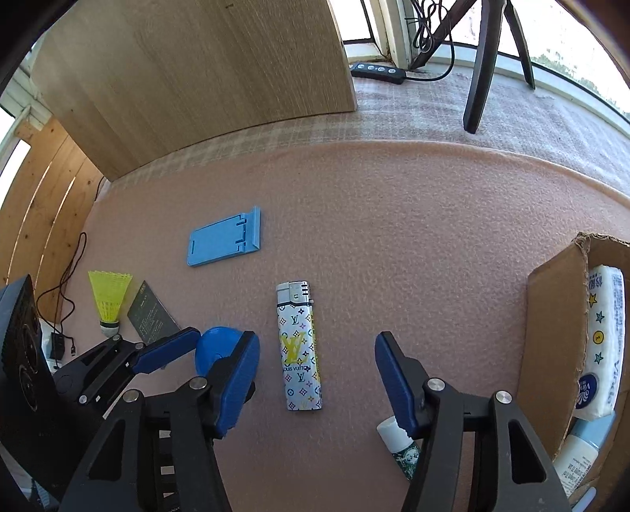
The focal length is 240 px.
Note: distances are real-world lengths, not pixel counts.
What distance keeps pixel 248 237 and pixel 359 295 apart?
0.324 feet

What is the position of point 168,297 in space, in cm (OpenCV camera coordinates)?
(-14.3, 2.3, 20.3)

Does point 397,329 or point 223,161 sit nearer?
point 397,329

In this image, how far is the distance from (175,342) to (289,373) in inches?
3.39

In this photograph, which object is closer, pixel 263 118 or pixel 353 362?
pixel 353 362

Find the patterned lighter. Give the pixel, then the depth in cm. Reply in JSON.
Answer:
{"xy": [299, 347], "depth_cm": 14.2}

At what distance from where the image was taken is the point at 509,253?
12.5 cm

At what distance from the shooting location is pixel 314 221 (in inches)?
6.95

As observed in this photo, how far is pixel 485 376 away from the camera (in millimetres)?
111

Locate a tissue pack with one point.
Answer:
[602, 342]

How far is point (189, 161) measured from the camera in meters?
0.268

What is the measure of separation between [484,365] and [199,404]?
0.487 feet

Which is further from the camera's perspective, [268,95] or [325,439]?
[268,95]

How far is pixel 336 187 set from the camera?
179 millimetres

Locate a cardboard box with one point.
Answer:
(551, 354)

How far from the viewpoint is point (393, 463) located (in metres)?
0.111

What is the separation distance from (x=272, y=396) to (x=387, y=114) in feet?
0.857

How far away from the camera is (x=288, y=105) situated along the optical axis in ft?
0.691

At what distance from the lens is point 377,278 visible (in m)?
0.150

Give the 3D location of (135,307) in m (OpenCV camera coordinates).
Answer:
(-0.203, 0.038, 0.217)
